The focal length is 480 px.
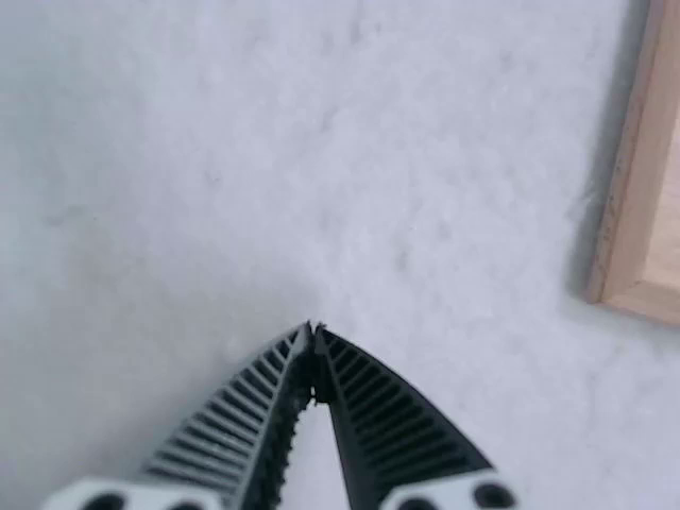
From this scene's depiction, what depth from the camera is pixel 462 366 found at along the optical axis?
15.3 centimetres

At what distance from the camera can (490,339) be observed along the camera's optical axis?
15.3 cm

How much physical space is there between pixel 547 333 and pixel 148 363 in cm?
12.6

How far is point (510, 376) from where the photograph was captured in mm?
152

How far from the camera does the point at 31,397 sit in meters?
0.151

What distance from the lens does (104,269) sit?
0.502 feet

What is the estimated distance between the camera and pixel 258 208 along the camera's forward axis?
0.507 feet

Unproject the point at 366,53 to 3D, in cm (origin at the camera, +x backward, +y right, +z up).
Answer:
(-15.6, 1.2, 6.3)

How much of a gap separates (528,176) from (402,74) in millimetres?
52

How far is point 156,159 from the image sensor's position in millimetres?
153

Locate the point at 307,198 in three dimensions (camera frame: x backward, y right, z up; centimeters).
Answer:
(-15.5, -0.7, 1.6)

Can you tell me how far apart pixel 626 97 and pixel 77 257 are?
18.3cm

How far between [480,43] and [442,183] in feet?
0.154

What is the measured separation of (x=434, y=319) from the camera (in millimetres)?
153

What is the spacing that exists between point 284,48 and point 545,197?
0.316 feet

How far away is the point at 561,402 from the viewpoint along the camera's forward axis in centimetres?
15.2

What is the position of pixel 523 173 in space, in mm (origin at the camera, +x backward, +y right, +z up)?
(-155, 62, 24)

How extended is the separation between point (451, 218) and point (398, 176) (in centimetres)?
2.1
